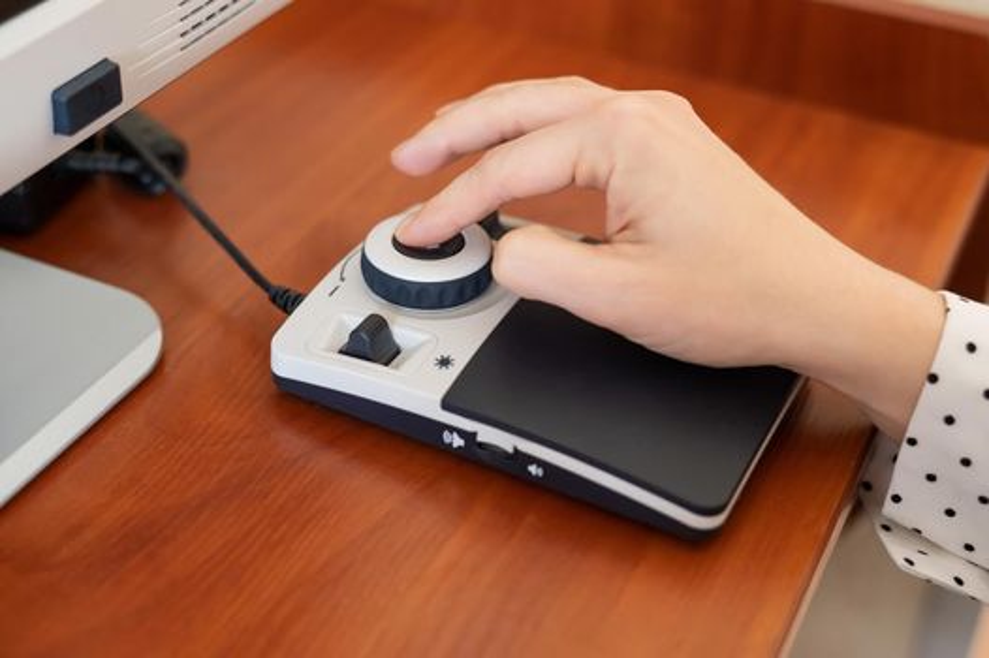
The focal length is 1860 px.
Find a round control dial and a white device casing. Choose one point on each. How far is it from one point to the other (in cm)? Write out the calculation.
Round control dial: at (425, 267), depth ≈ 62.9 cm
White device casing: at (422, 373), depth ≈ 60.7 cm
Offset across the image ≈ 3.5 cm
Depth offset = 62.9 − 60.7 = 2.2 cm
Distance = √(offset across the image² + depth offset²) = √(3.5² + 2.2²) = 4.1 cm
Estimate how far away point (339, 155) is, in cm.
75.0
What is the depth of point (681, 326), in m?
0.590
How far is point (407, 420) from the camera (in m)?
0.609
